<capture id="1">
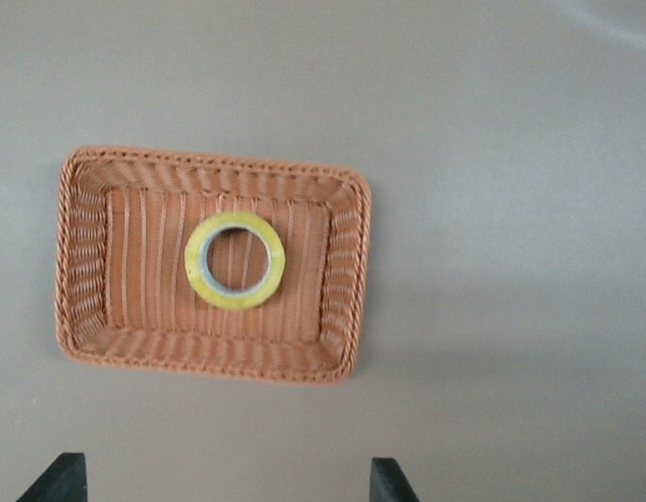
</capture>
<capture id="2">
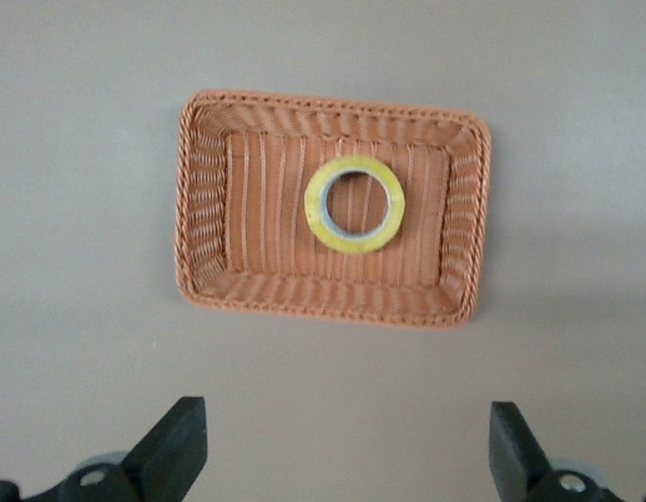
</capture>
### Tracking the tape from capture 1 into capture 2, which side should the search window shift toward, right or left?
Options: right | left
right

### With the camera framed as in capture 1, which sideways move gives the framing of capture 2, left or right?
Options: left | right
left

